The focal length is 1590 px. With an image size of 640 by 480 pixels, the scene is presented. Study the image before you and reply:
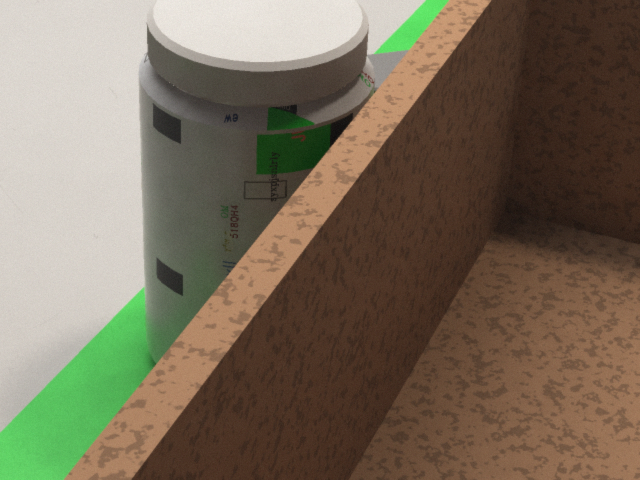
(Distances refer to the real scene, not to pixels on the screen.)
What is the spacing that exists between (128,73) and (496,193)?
0.665 feet

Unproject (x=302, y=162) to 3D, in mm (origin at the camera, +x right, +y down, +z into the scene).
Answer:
(-5, -23, 475)

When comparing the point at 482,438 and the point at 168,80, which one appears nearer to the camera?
the point at 168,80

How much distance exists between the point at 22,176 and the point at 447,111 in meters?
0.219

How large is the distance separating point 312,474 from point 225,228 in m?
0.081

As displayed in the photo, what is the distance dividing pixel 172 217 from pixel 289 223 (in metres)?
0.095

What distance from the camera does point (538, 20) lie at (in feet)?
1.909

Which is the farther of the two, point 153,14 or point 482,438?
point 482,438

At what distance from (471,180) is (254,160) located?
0.375 ft

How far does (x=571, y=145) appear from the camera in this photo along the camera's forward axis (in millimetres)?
604

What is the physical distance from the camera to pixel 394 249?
1.579 ft

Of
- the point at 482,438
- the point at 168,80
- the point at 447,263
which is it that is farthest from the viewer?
the point at 447,263

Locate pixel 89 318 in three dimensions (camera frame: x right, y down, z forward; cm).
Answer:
(-8.3, 2.8, 57.0)

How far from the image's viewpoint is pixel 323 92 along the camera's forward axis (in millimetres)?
469

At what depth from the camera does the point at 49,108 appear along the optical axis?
694mm

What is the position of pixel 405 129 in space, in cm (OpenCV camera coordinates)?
(2.5, -3.2, 45.9)

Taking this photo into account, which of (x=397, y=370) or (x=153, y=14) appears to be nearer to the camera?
(x=153, y=14)

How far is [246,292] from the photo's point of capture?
1.249 ft

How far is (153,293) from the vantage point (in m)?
0.522

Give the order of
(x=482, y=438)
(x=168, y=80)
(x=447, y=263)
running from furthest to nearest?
(x=447, y=263) → (x=482, y=438) → (x=168, y=80)

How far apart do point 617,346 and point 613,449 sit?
0.056m

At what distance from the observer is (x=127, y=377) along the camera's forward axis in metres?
0.541

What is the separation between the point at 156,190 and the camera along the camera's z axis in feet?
1.626
